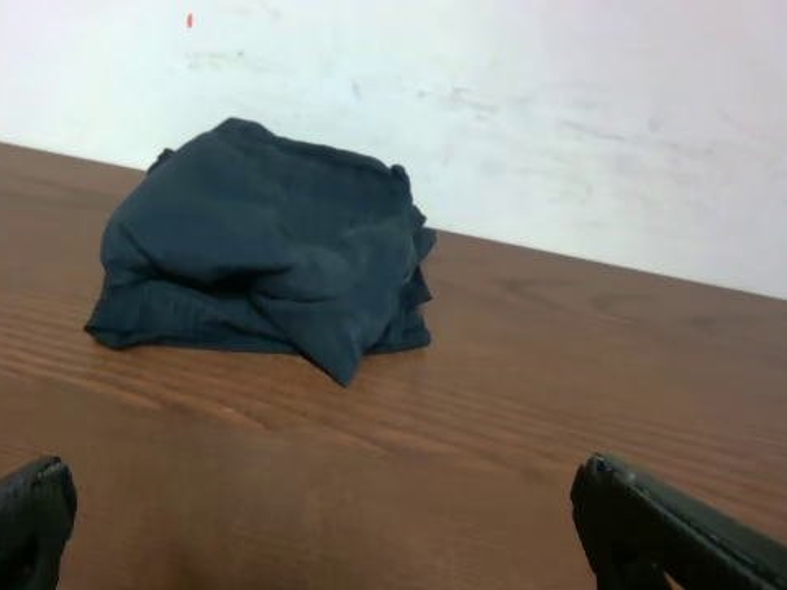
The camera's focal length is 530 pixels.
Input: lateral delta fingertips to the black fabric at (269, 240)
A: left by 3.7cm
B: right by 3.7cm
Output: A
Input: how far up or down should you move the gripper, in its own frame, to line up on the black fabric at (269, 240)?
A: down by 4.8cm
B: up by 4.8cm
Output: A
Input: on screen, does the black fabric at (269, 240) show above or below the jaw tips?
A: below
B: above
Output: B
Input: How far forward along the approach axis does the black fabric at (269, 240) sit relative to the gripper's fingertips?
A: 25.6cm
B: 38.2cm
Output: A
